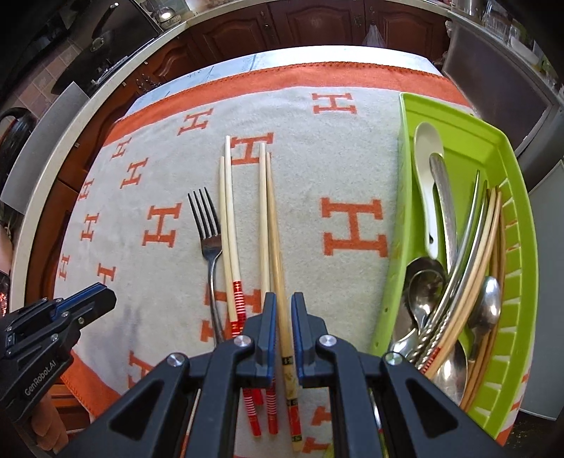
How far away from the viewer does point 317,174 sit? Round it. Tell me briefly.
From the lens, point 317,174 is about 17 cm away.

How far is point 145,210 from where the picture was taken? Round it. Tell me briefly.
The image puts point 145,210 at a depth of 20 cm.

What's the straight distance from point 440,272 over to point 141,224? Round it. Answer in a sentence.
A string stretched from point 440,272 to point 141,224 would measure 27 cm.

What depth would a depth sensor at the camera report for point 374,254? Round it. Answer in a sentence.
In this image, the depth of point 374,254 is roughly 14 cm.

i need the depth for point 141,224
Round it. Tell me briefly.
The distance between the lens and point 141,224 is 19 cm.

